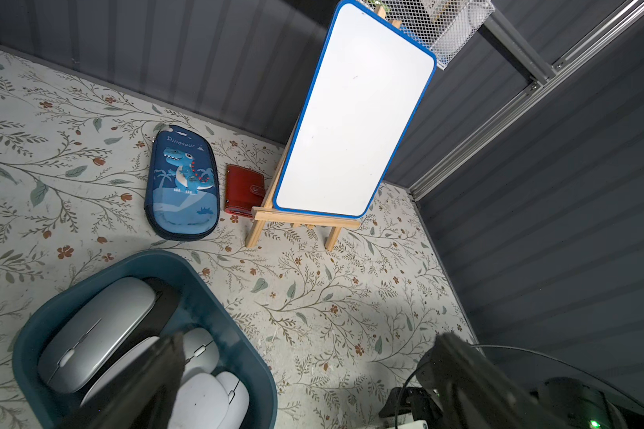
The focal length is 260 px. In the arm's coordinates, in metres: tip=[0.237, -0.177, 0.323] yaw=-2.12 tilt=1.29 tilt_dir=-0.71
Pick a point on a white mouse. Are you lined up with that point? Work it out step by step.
White mouse: at (201, 350)
Where the gripper would land if it went straight down: below the picture
Gap right in the picture ≈ 0.011 m
Gap up in the picture ≈ 0.074 m
Picture right, in the arm's axes = (cos(yaw), sin(yaw)) = (cos(-2.12), sin(-2.12)) = (-0.522, -0.853)
Picture up, in the arm's axes = (-sin(yaw), cos(yaw)) = (0.853, -0.522)
Move = gap right * picture right + gap up * picture up = 0.011 * (-0.522, -0.853) + 0.074 * (0.853, -0.522) = (0.057, -0.048) m
New position = tip + move = (0.237, -0.177) + (0.057, -0.048) = (0.294, -0.225) m
Length of the move = sqrt(0.057^2 + (-0.048)^2) = 0.075 m
Lined up (within 0.02 m)? 0.075 >= 0.02, so no
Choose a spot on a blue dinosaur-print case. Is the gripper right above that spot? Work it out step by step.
Blue dinosaur-print case: at (183, 207)
Where the gripper would land if it went straight down: below the picture
Gap right in the picture ≈ -0.069 m
Gap up in the picture ≈ 0.251 m
Picture right, in the arm's axes = (cos(yaw), sin(yaw)) = (cos(-2.12), sin(-2.12)) = (-0.522, -0.853)
Picture up, in the arm's axes = (-sin(yaw), cos(yaw)) = (0.853, -0.522)
Move = gap right * picture right + gap up * picture up = -0.069 * (-0.522, -0.853) + 0.251 * (0.853, -0.522) = (0.250, -0.072) m
New position = tip + move = (0.237, -0.177) + (0.250, -0.072) = (0.487, -0.249) m
Length of the move = sqrt(0.250^2 + (-0.072)^2) = 0.260 m
Lined up (within 0.02 m)? 0.260 >= 0.02, so no
